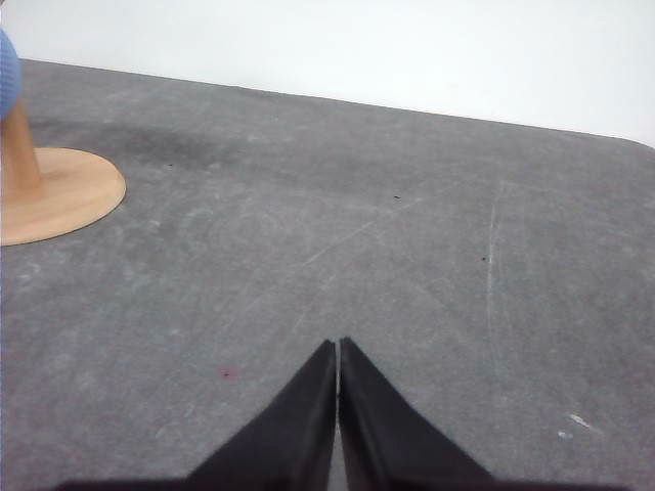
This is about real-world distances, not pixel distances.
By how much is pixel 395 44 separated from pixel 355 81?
0.245 ft

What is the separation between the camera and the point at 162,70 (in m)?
0.705

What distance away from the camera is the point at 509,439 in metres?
0.240

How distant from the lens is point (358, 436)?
85mm

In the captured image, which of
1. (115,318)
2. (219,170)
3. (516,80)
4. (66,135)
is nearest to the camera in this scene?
(115,318)

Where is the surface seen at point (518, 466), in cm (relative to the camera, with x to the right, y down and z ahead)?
(8.9, 10.9, 22.8)

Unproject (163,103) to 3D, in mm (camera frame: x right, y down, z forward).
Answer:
(-226, -183, 606)

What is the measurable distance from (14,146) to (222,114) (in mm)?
280

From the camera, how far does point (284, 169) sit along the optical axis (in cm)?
48.2

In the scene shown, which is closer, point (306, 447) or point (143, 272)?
point (306, 447)

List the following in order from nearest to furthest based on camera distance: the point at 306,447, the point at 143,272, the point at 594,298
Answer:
the point at 306,447 < the point at 143,272 < the point at 594,298

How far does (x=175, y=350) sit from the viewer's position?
0.266 m

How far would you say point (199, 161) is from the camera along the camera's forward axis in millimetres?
477

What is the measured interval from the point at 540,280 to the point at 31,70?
73.1cm

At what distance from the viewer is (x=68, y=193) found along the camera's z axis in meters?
0.375

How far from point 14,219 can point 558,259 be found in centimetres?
42.7

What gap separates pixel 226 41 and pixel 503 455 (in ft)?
2.109

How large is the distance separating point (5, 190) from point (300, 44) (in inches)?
17.29

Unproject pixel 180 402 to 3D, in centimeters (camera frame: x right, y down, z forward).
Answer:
(-8.0, 8.1, 23.8)

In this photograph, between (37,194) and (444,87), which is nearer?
(37,194)

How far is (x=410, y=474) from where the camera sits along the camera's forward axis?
68mm

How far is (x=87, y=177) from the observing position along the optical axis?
15.79 inches

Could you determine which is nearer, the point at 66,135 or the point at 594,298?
the point at 594,298
